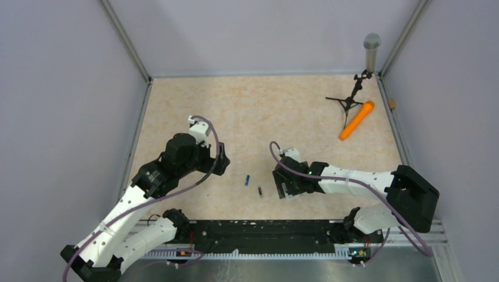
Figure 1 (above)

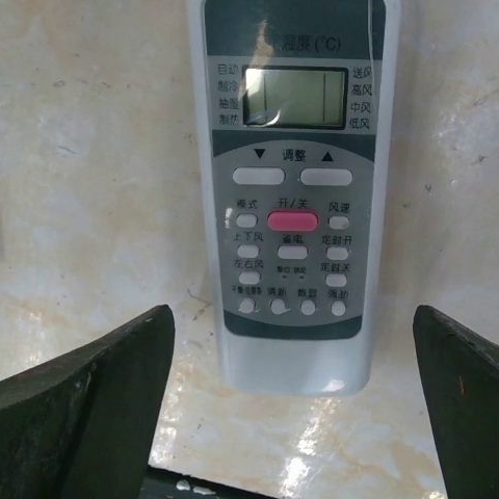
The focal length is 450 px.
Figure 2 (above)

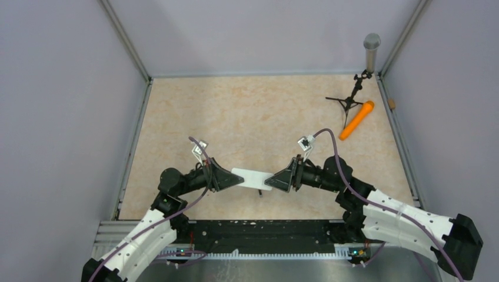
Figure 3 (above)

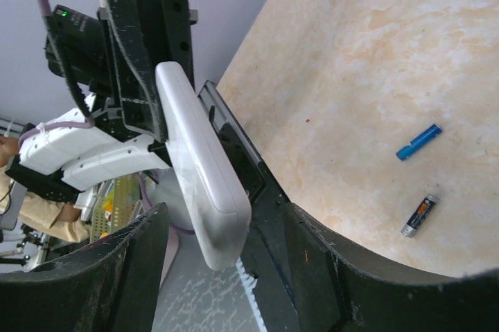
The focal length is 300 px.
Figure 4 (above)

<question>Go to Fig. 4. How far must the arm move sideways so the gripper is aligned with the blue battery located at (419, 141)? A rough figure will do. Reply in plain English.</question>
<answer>The lateral shift required before the jaws line up with the blue battery located at (419, 141) is 176 mm to the right.</answer>
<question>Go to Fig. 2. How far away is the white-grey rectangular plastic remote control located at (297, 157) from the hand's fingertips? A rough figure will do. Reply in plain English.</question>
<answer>The straight-line distance between the gripper tips and the white-grey rectangular plastic remote control located at (297, 157) is 53 mm.</answer>
